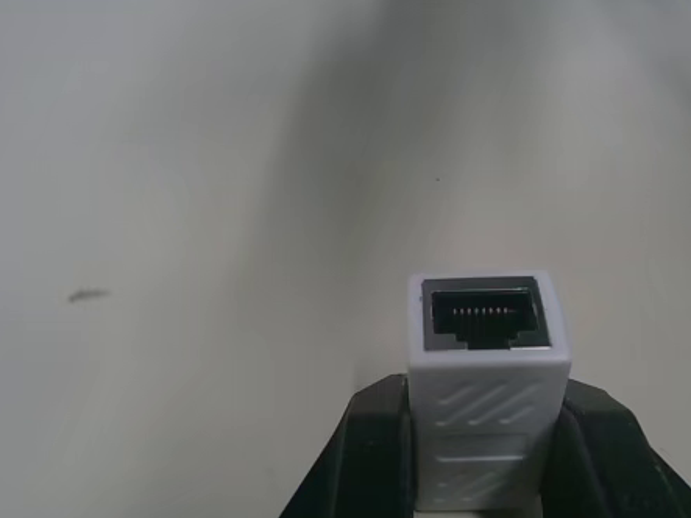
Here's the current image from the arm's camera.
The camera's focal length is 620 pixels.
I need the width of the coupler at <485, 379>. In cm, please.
2.0cm wide.
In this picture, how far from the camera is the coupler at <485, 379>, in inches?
3.0in.
